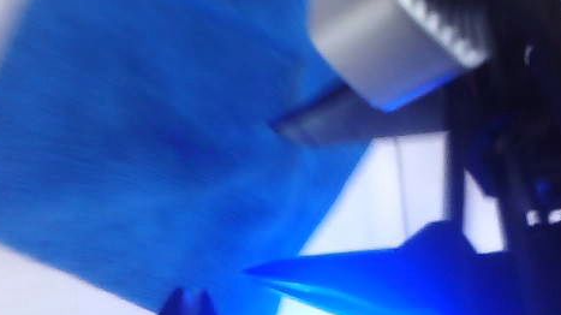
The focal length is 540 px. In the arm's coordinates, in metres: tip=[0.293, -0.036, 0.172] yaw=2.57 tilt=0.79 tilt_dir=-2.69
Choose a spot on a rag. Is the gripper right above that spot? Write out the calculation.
Rag: pixel (126, 150)
Spot straight below the gripper: (58, 217)
Gap right in the picture ≈ 0.024 m
Gap up in the picture ≈ 0.025 m
Picture right, in the arm's axes = (cos(yaw), sin(yaw)) = (cos(2.57), sin(2.57)) = (-0.841, 0.541)
Picture up, in the arm's axes = (-sin(yaw), cos(yaw)) = (-0.541, -0.841)
Move = gap right · picture right + gap up · picture up = 0.024 · (-0.841, 0.541) + 0.025 · (-0.541, -0.841) = (-0.034, -0.008) m
New position = tip + move = (0.293, -0.036) + (-0.034, -0.008) = (0.259, -0.044) m
Length of the move = √((-0.034)² + (-0.008)²) = 0.035 m
Lined up (within 0.02 m)? 0.035 ≥ 0.02, so no
